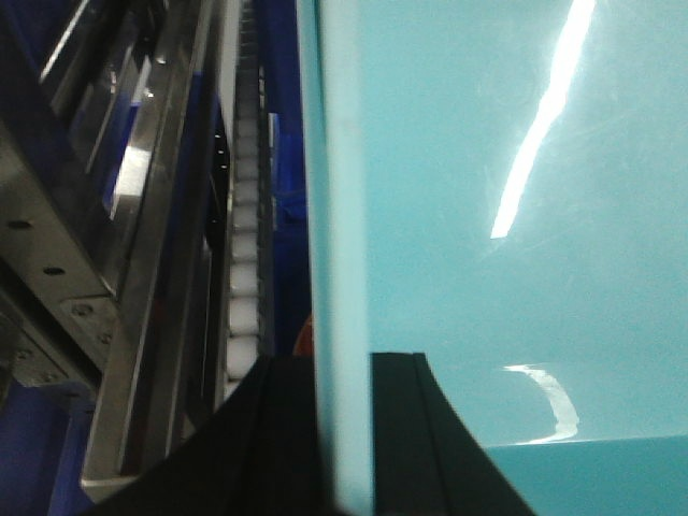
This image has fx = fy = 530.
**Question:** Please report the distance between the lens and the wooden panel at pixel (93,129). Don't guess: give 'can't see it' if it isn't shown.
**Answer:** can't see it

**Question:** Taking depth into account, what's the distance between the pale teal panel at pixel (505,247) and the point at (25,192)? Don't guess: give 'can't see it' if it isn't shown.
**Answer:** 24.6 cm.

